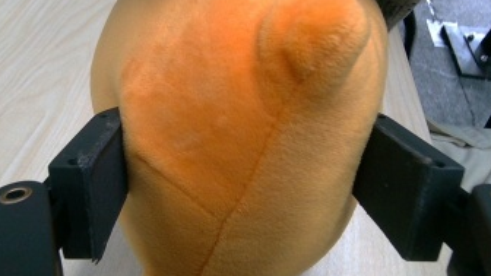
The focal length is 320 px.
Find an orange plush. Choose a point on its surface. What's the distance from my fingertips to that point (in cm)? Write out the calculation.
Where the fingertips would meet: pixel (236, 126), depth ≈ 11.4 cm
Orange plush: pixel (243, 111), depth ≈ 6.7 cm
Ahead = object depth - fingertip depth = 6.7 - 11.4 = -4.7 cm
Right of the fingertips ≈ -0.2 cm
Down from the fingertips ≈ -0.6 cm
Total distance = sqrt(ahead^2 + right^2 + down^2) = sqrt((-4.7)^2 + (-0.2)^2 + (-0.6)^2) = 4.7 cm
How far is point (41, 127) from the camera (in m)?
0.193
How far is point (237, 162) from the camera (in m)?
0.069
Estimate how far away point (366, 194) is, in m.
0.082
